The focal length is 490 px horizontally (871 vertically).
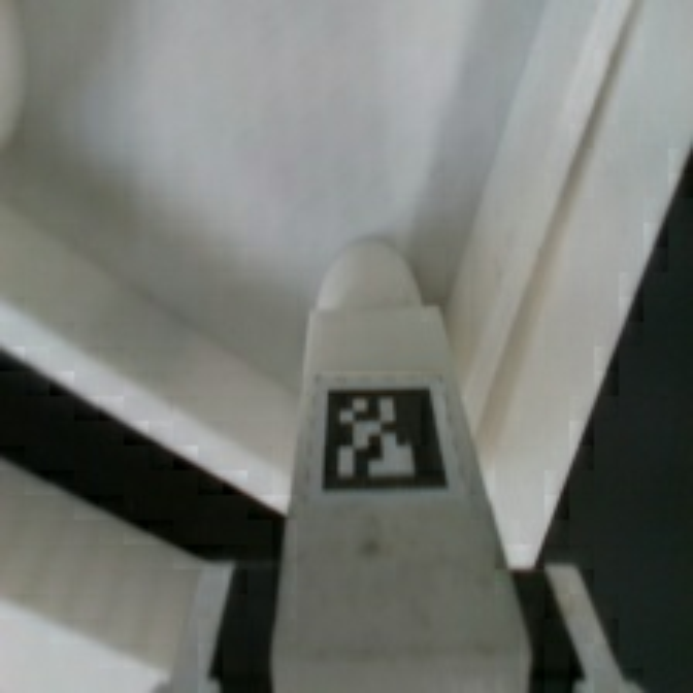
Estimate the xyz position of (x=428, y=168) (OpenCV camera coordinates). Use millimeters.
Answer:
(22, -27, 138)

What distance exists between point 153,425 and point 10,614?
50 millimetres

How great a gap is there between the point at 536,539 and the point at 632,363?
0.172 ft

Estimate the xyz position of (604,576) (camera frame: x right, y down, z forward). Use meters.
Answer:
(0.090, 0.048, 0.175)

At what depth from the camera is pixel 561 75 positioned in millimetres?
112

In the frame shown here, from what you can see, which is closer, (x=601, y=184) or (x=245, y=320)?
(x=601, y=184)

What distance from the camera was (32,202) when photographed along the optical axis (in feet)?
0.45

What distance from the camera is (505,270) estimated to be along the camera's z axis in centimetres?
11.7

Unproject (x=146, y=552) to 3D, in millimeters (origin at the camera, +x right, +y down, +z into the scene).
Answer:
(-66, 38, 157)

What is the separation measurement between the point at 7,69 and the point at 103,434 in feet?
0.21

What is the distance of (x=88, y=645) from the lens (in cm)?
13.6

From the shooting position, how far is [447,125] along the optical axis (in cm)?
13.5

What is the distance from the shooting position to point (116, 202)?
13.7 cm

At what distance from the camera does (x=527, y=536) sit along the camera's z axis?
0.13m

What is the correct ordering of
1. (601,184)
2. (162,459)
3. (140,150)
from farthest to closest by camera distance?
(162,459) → (140,150) → (601,184)

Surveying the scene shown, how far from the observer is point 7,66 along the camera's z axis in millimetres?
126

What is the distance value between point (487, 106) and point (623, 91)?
36mm

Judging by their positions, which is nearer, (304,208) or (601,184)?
(601,184)

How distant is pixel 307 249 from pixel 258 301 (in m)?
0.02

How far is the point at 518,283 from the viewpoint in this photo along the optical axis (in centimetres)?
11.7

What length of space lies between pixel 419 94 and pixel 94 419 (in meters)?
0.11

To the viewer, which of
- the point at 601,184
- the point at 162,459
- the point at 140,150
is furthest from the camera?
the point at 162,459
